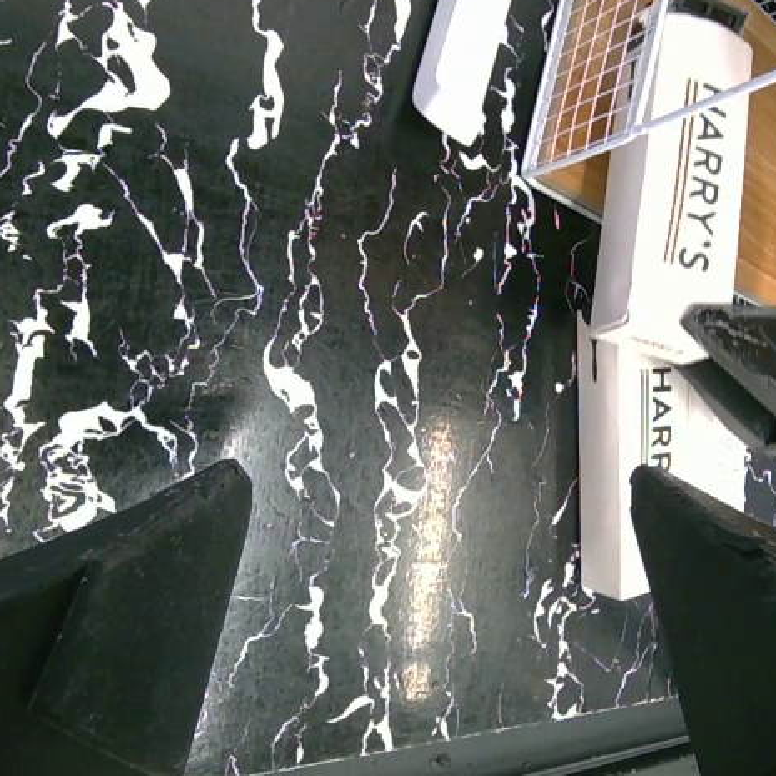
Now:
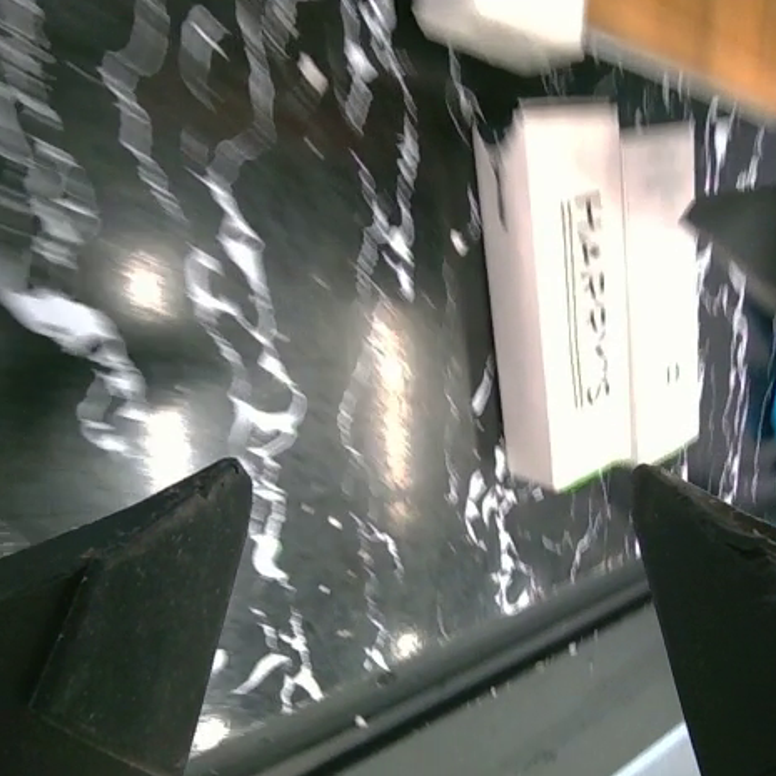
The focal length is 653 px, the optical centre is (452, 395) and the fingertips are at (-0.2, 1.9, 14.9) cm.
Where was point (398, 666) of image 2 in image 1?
[456, 745]
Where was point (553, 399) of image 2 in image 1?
[624, 526]
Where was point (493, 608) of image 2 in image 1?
[545, 711]
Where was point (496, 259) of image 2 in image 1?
[586, 404]
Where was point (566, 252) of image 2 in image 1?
[642, 407]
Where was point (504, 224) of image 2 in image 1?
[596, 378]
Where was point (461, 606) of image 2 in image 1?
[518, 700]
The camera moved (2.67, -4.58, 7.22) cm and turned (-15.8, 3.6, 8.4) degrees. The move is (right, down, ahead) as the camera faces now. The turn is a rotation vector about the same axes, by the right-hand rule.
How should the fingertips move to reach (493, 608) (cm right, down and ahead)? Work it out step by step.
Match in image 1: (545, 711)
Lens distortion: small
Without the rotation = (545, 711) rotated by (15.8, -3.6, -8.4) degrees = (526, 497)
Disparity in y = 497 − 608 = -111 px
Pixels from centre = 497 − 395 = 102 px
Depth = (focal length × move down − pixels from centre × move ahead) ÷ disparity = (653 × (-4.58) − 102 × 7.22) ÷ (-111) = (-2990.74 − 736.44) ÷ (-111) = -3727.18 ÷ (-111) = 33.6 cm
Right of the camera = (x − centre x) × depth ÷ focal length = (493 − 452) × 33.6 ÷ 653 = 2.1 cm
Down from the camera = (y − centre y) × depth ÷ focal length = (608 − 395) × 33.6 ÷ 653 = 11.0 cm
Offset = (right, down, depth) − fingertips = (2.1, 11.0, 33.6) − (-0.2, 1.9, 14.9) = (2.3, 9.1, 18.7) cm
Would the fingertips close on that exact spot? no
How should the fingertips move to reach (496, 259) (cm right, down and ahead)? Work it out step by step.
Match in image 1: (586, 404)
Lens distortion: small
Without the rotation = (586, 404) rotated by (15.8, -3.6, -8.4) degrees = (534, 204)
Disparity in y = 204 − 259 = -55 px
Pixels from centre = 204 − 395 = -191 px
Depth = (focal length × move down − pixels from centre × move ahead) ÷ disparity = (653 × (-4.58) − (-191) × 7.22) ÷ (-55) = (-2990.74 − (-1379.02)) ÷ (-55) = -1611.72 ÷ (-55) = 29.3 cm
Right of the camera = (x − centre x) × depth ÷ focal length = (496 − 452) × 29.3 ÷ 653 = 2.0 cm
Down from the camera = (y − centre y) × depth ÷ focal length = (259 − 395) × 29.3 ÷ 653 = -6.1 cm
Offset = (right, down, depth) − fingertips = (2.0, -6.1, 29.3) − (-0.2, 1.9, 14.9) = (2.2, -8.0, 14.4) cm
Would the fingertips close on that exact spot? no
